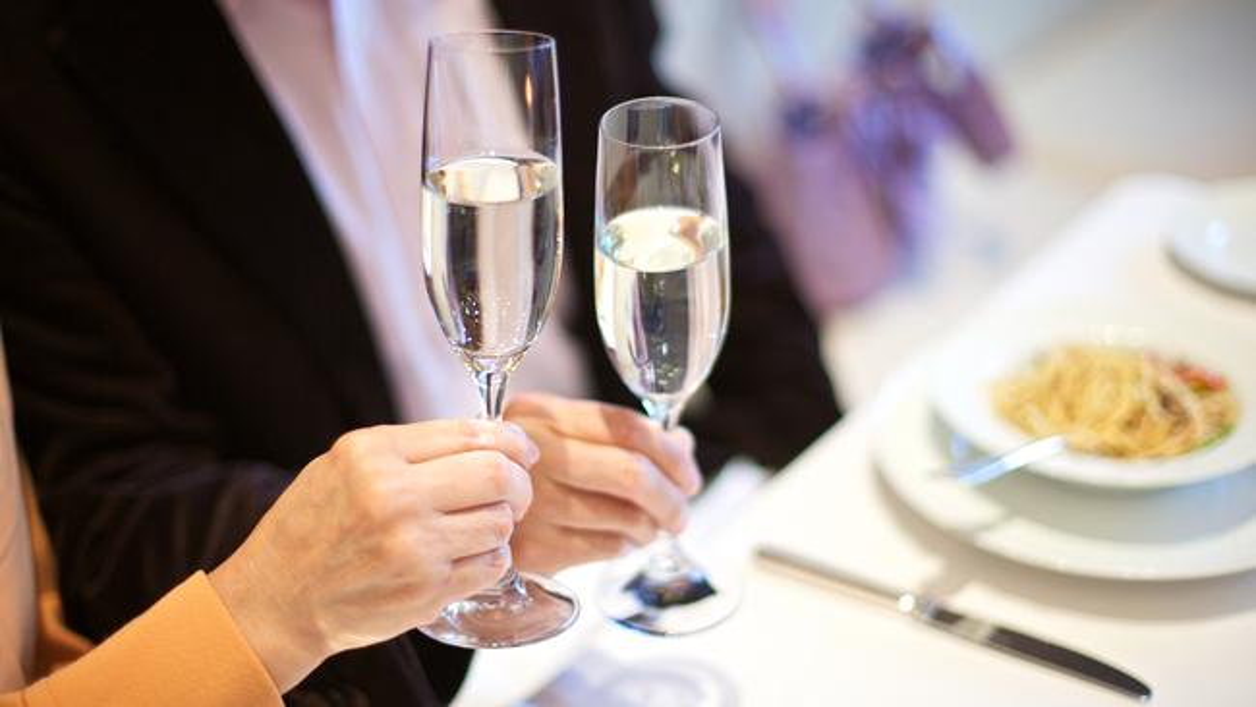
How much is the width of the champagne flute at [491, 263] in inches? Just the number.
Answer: 1.9
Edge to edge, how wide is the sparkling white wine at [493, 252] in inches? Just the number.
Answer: 1.9
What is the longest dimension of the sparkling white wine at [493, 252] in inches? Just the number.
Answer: 3.0
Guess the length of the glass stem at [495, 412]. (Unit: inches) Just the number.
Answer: 3.4
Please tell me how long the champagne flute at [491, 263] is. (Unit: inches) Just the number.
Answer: 8.8
